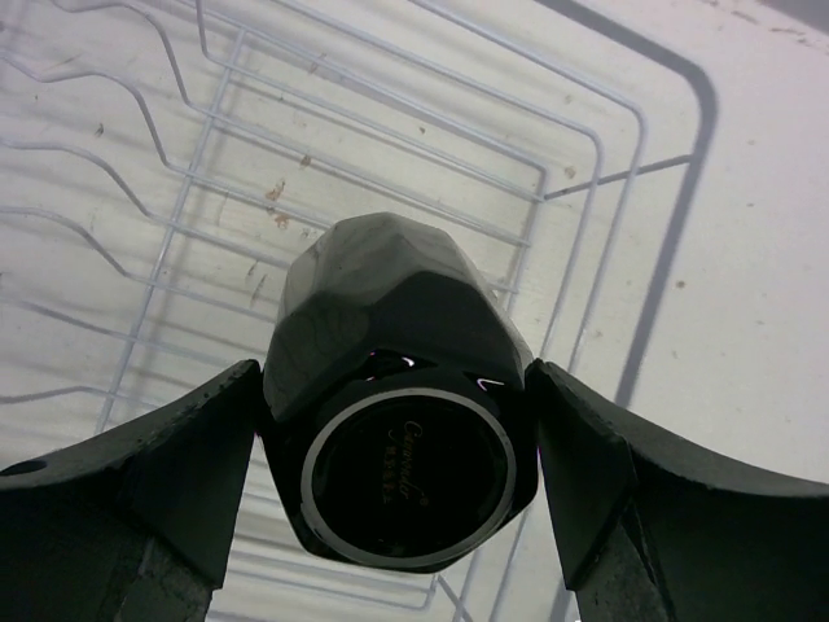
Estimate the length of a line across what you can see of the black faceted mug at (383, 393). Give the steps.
True span ≈ 6.1 cm
Edges: (264, 393), (523, 393)
Span in the image = 523 - 264 = 259 px
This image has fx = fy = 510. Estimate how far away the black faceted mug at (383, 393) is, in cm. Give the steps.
Distance from the camera = focal length * true span / span in the image = 510 * 6.1 / 259 = 12.0 cm
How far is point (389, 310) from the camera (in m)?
0.123
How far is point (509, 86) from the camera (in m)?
0.316
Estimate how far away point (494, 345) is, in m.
0.125
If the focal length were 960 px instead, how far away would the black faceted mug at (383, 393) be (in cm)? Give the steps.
Distance from the camera = focal length * true span / span in the image = 960 * 6.1 / 259 = 22.6 cm
